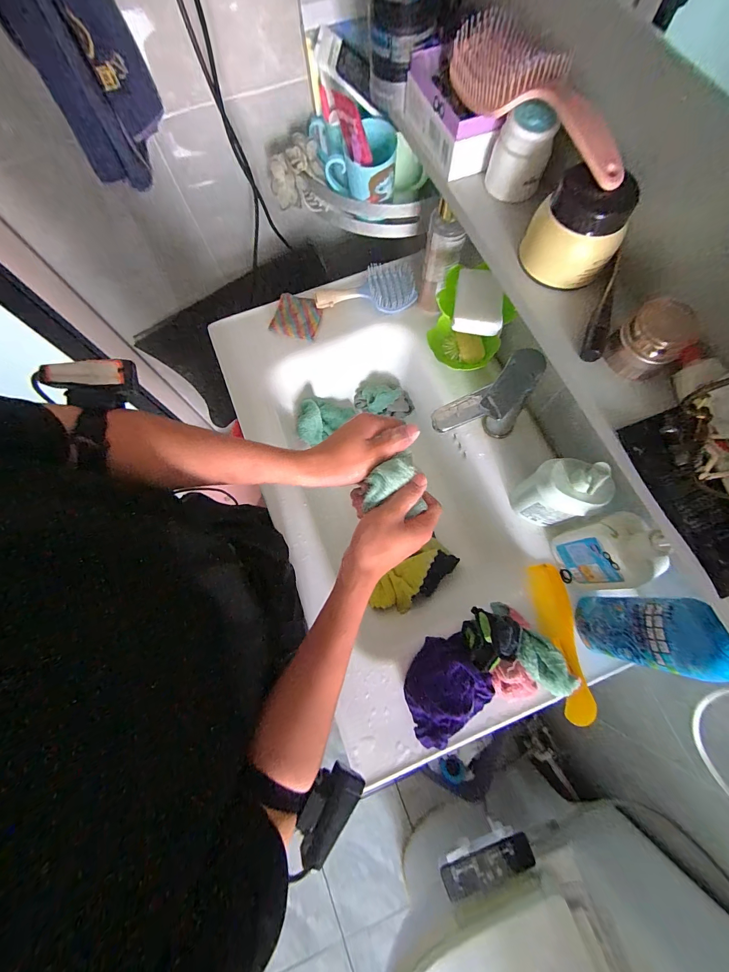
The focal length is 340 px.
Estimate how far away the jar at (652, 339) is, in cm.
28.8
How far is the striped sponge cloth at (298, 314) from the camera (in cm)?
64.5
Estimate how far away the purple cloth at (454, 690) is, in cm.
44.7
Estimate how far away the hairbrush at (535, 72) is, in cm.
30.2
